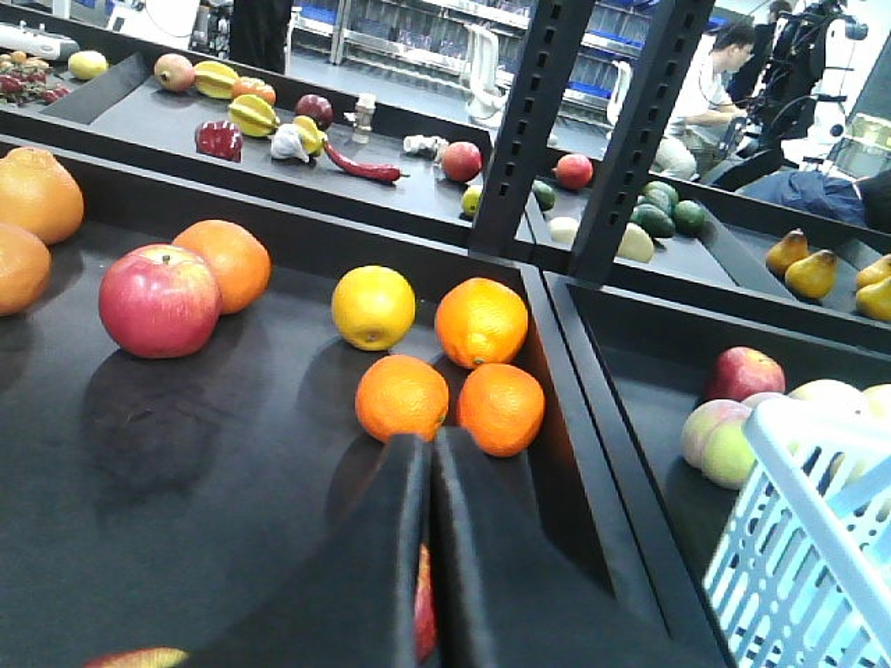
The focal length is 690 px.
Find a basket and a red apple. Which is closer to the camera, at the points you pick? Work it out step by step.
Basket: pixel (797, 587), depth ≈ 37.0 cm
Red apple: pixel (159, 292), depth ≈ 54.4 cm
Comparison: 37.0 < 54.4
Closer: basket
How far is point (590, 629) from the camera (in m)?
0.065
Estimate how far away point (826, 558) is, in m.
0.338
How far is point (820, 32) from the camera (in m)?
2.223
